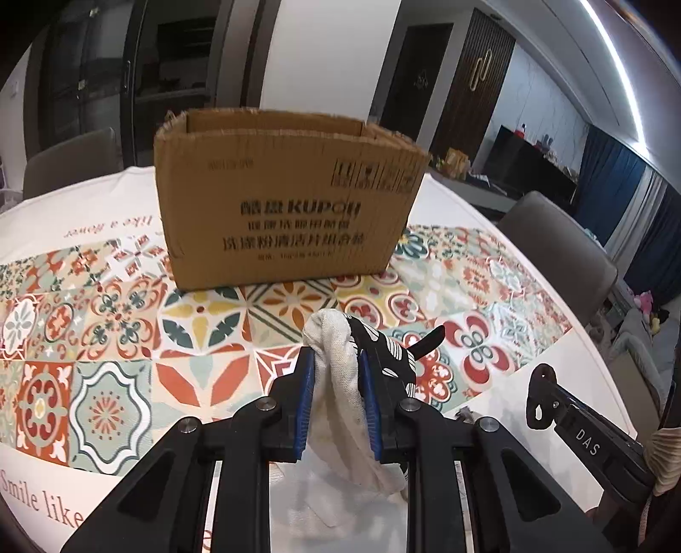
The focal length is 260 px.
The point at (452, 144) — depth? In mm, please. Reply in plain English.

Maybe 2240 millimeters.

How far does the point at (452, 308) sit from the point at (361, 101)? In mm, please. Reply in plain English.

I get 1332 millimeters.

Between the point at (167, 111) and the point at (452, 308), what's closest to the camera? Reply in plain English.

Looks like the point at (452, 308).

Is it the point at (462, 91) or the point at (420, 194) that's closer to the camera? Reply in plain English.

The point at (420, 194).

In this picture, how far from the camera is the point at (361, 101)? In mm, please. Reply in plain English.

Roughly 1136 millimeters from the viewpoint.

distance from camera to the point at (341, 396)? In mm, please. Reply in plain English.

It's 105 millimeters away.

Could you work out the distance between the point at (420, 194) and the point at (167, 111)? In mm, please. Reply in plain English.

Just about 3232 millimeters.

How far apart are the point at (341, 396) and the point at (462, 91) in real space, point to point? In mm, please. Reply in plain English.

Straight line: 2861 millimeters.

